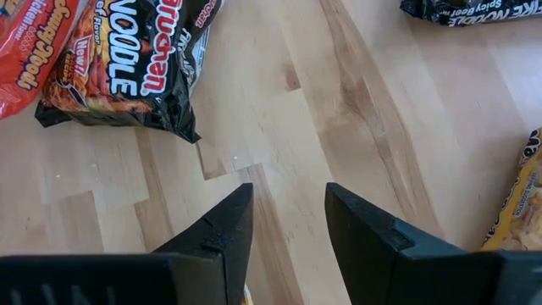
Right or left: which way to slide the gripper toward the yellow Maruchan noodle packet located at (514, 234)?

Right.

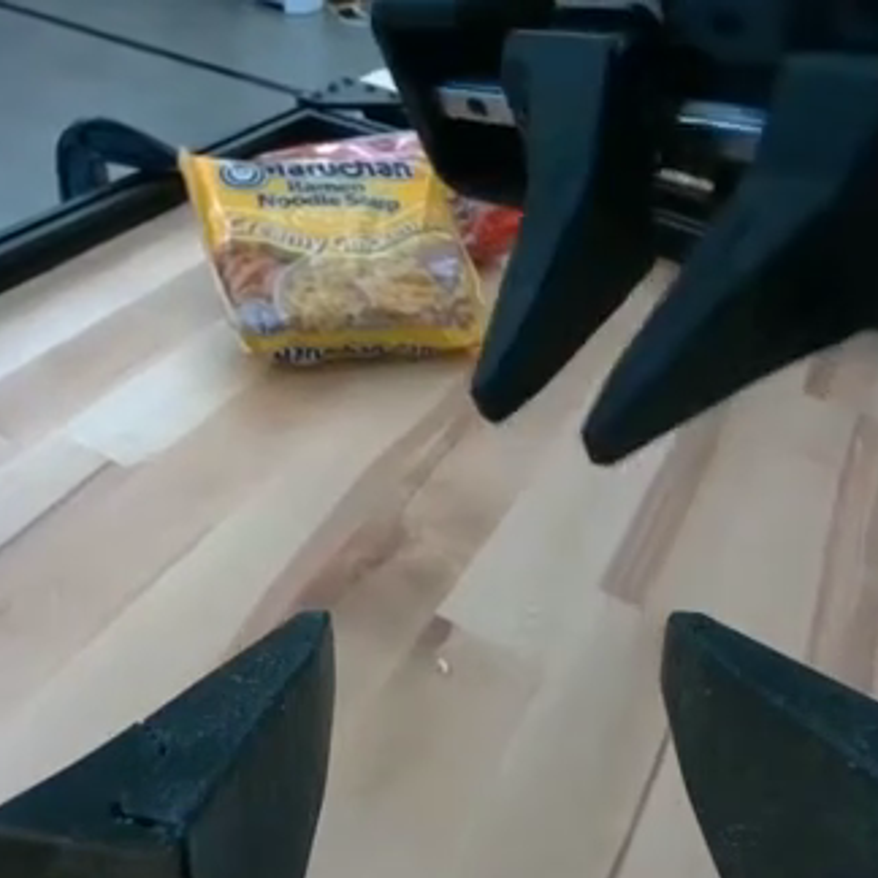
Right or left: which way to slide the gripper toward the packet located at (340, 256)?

Left.

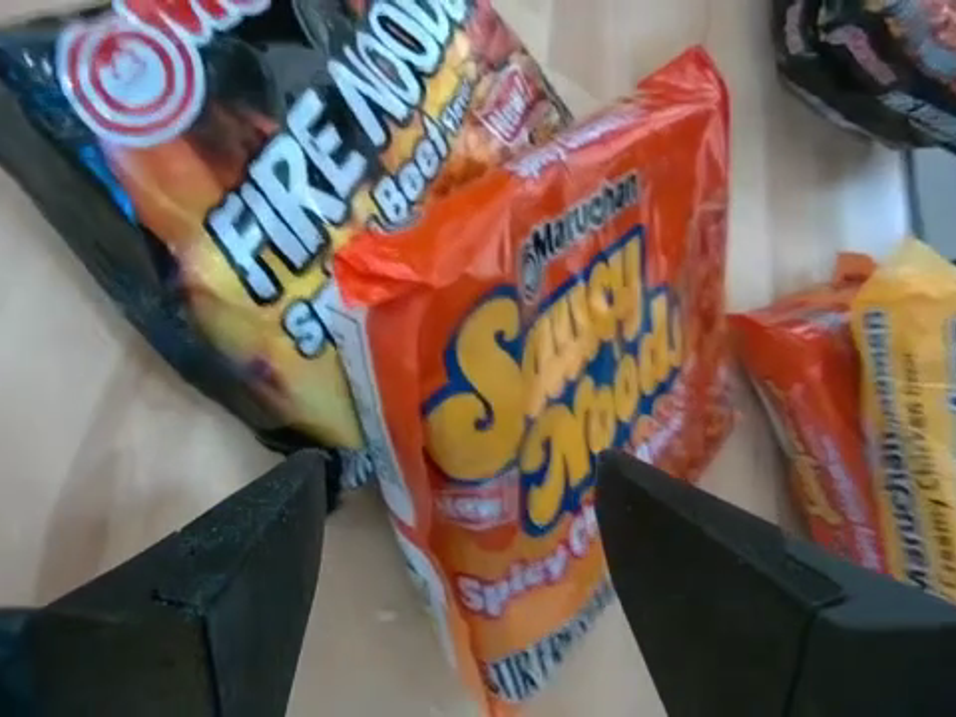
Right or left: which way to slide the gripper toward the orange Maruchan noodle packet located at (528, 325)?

Right.

